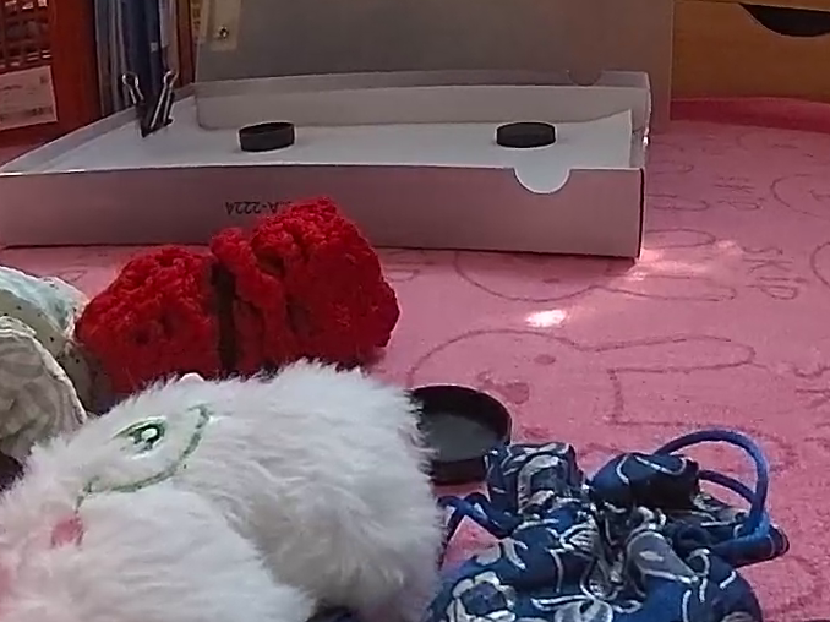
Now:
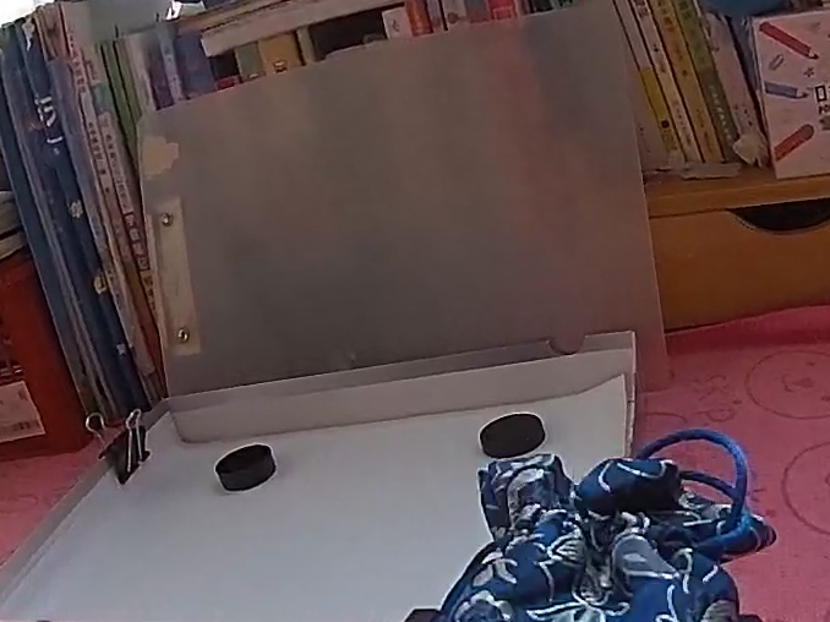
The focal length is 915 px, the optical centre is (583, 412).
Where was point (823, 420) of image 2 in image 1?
[806, 165]
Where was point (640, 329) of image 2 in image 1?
[653, 74]
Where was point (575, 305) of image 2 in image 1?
[596, 49]
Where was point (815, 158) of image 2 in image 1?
out of view
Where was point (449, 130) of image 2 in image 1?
out of view
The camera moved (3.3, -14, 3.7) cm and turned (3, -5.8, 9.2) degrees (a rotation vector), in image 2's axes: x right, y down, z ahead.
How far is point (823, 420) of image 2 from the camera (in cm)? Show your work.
Match in image 1: (806, 165)
Lens distortion: too large to triangulate
Depth by eye ≈ 44.4 cm
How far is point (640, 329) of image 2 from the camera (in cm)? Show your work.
Match in image 1: (653, 74)
Lens distortion: too large to triangulate
Depth by eye ≈ 50.1 cm
